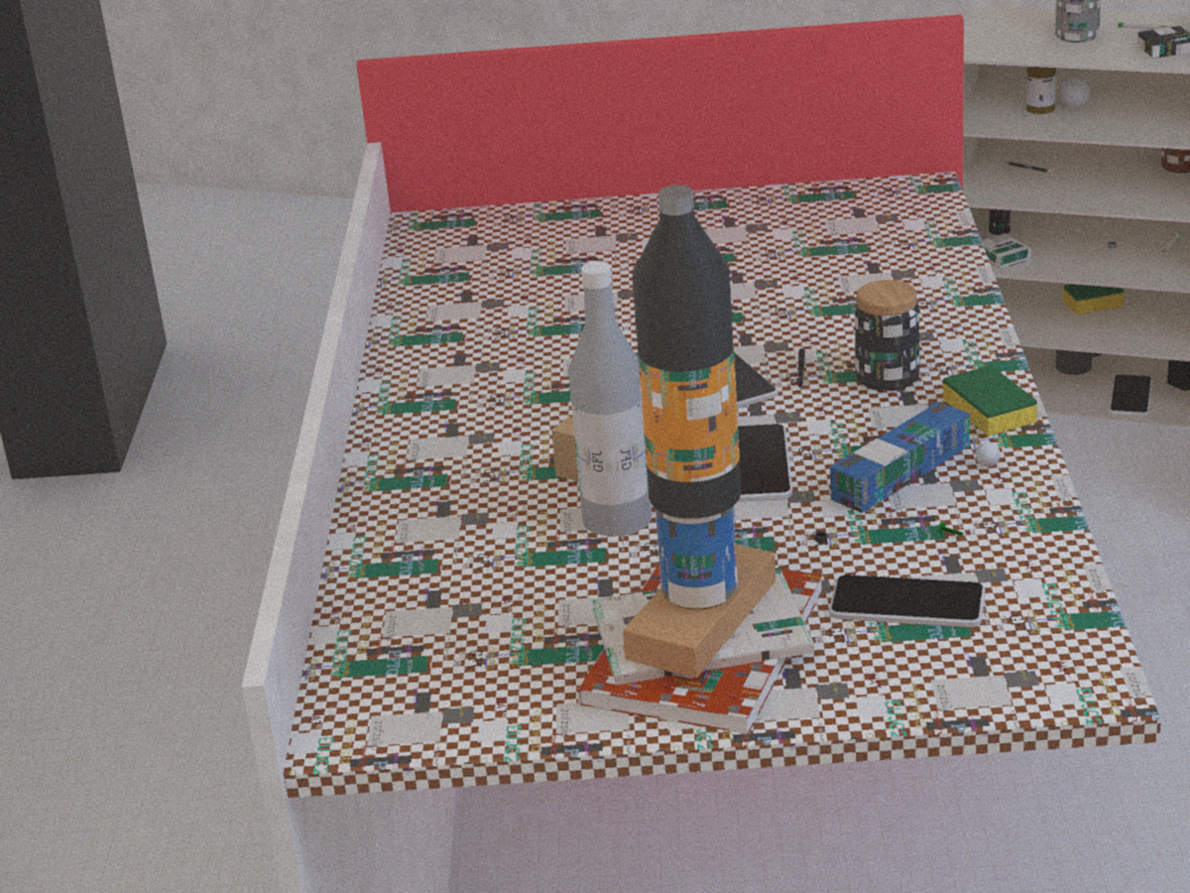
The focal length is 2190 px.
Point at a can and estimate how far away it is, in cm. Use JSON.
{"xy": [697, 560], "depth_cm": 207.6}
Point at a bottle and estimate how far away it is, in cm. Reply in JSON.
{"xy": [686, 365], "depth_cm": 196.5}
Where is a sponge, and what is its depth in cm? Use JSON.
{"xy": [990, 400], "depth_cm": 249.3}
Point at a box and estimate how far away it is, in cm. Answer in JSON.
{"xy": [701, 630], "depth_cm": 207.9}
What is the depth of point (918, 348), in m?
2.583
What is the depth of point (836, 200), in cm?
307.9
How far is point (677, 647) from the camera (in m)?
2.065
